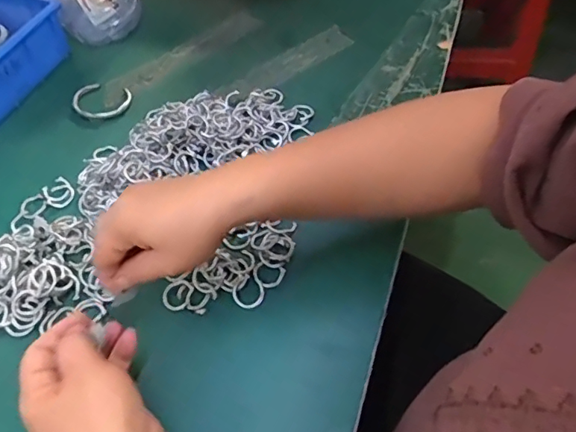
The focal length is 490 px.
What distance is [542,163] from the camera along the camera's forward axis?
11.53 inches

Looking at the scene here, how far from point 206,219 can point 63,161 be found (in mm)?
259

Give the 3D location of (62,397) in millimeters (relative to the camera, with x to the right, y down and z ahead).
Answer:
(-130, 103, 283)

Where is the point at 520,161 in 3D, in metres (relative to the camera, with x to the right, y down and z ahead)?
(0.133, -0.032, 0.290)

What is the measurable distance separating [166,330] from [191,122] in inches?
8.27

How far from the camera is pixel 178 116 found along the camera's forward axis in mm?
482

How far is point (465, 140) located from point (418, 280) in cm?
27.6

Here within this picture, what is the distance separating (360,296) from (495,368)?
0.149 meters

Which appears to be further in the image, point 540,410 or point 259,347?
point 259,347

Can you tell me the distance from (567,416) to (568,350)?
30mm

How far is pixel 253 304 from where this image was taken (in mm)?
403

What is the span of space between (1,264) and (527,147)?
0.399 metres

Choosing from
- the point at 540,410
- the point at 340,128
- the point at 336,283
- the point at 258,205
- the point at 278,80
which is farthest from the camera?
the point at 278,80

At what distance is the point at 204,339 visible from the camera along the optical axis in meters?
0.382

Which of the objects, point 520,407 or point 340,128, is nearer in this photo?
point 520,407

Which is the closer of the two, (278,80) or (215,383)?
(215,383)

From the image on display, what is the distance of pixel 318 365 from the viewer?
0.375 meters

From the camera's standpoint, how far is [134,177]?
1.438ft

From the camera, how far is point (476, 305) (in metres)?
0.564

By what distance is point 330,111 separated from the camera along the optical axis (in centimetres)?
52.8

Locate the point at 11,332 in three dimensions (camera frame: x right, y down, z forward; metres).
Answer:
(-0.222, 0.093, 0.390)

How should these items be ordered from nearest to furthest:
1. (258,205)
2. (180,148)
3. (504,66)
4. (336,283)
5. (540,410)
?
(540,410) < (258,205) < (336,283) < (180,148) < (504,66)

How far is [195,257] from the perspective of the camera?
325 millimetres
